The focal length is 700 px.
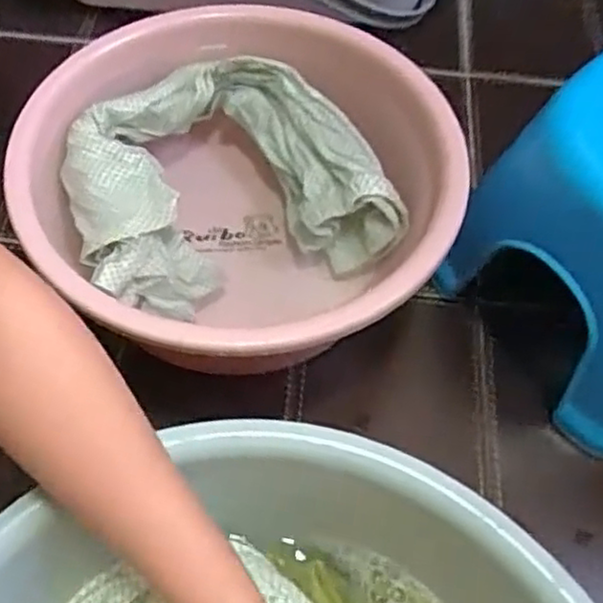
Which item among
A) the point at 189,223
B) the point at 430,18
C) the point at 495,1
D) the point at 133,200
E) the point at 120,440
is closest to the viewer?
the point at 120,440

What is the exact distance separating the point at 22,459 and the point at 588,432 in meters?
0.42

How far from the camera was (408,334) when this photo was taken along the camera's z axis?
0.67 meters

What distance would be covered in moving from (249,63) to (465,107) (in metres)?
0.34

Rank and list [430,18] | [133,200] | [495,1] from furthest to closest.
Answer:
[495,1]
[430,18]
[133,200]

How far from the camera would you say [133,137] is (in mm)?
584

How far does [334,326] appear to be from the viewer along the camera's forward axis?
1.494 ft

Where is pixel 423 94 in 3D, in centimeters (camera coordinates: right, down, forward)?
(9.3, -16.2, 55.0)

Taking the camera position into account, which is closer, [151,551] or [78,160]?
[151,551]

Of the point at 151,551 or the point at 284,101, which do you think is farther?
the point at 284,101

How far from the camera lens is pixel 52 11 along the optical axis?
901 mm

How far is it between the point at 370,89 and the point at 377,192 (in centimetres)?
9.4

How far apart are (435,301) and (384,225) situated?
125 millimetres

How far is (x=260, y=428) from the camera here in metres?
0.41

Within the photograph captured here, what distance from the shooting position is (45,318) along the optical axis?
297 mm

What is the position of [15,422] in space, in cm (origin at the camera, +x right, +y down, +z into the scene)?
(-13.2, 5.6, 31.3)

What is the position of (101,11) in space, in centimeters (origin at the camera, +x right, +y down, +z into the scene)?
(-25.7, -37.6, 85.8)

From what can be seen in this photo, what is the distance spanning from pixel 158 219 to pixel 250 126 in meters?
0.14

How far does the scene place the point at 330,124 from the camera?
58.8 centimetres

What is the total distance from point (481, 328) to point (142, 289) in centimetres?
31.3

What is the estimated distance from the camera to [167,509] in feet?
1.10

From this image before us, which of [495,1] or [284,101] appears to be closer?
[284,101]

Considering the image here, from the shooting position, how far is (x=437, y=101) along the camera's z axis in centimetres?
54.6
